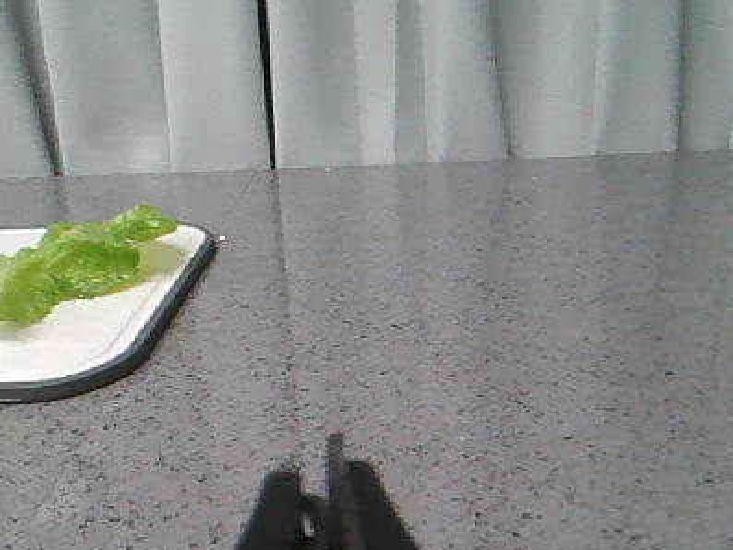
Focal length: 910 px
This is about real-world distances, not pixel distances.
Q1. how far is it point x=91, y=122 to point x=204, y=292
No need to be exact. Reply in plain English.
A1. 340 millimeters or so.

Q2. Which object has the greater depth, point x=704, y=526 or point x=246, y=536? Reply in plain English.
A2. Probably point x=704, y=526.

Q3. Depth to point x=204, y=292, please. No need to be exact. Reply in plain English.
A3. The depth is 504 millimeters.

